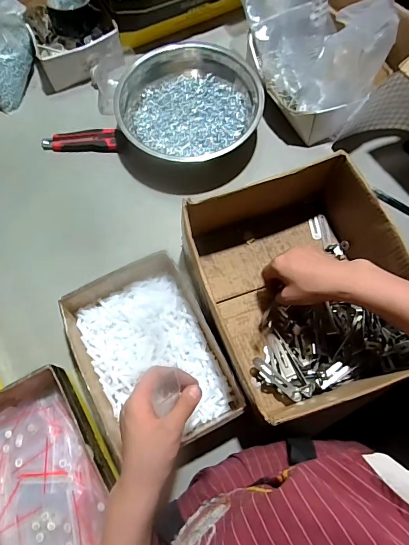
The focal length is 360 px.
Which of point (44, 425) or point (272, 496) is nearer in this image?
point (272, 496)

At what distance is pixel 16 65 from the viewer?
0.686 m

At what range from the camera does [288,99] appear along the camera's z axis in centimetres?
70.3

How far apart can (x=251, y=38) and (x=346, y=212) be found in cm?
37.6

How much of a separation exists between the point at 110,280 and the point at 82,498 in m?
0.289

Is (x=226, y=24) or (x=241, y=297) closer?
(x=241, y=297)

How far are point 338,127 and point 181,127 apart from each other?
0.275 metres

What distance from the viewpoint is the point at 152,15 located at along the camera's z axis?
2.317 ft

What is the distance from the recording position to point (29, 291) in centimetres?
59.6

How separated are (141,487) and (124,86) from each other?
1.975ft

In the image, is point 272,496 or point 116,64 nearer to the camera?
point 272,496

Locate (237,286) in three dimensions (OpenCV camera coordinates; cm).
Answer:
(5.2, 2.5, 57.4)

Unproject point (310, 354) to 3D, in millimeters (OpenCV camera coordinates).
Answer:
(149, 118, 513)

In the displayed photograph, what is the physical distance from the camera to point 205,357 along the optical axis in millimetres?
516

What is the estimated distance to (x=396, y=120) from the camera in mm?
681

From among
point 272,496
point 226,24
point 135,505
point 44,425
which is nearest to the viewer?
point 272,496

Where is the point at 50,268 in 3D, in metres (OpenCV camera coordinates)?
(-0.272, -0.006, 0.627)

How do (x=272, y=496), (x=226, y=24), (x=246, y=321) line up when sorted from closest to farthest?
(x=272, y=496) < (x=246, y=321) < (x=226, y=24)

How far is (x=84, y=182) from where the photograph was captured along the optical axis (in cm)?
67.3

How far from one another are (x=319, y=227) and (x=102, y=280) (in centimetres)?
36.3

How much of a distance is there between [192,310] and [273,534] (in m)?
0.327

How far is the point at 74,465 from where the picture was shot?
1.488ft

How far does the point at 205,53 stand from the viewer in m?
0.630
